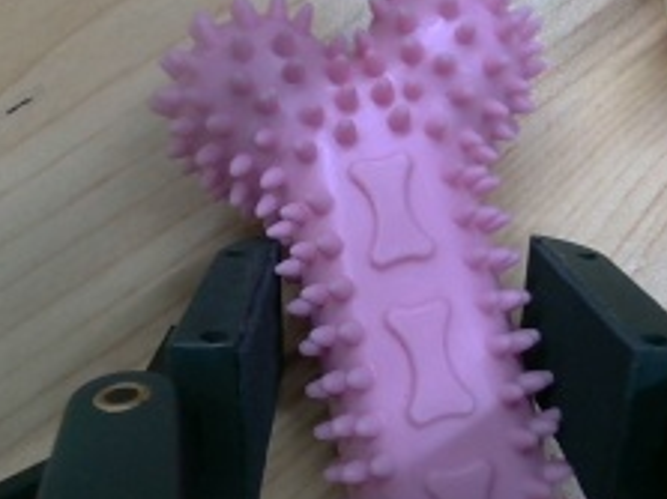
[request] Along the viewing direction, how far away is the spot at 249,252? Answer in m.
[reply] 0.09 m
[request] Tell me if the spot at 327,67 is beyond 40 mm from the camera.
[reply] yes
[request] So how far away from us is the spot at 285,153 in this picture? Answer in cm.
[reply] 8 cm
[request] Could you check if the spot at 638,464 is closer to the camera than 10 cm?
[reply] yes
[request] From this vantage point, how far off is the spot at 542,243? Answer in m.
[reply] 0.09 m
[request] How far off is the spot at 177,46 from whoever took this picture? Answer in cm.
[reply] 12 cm
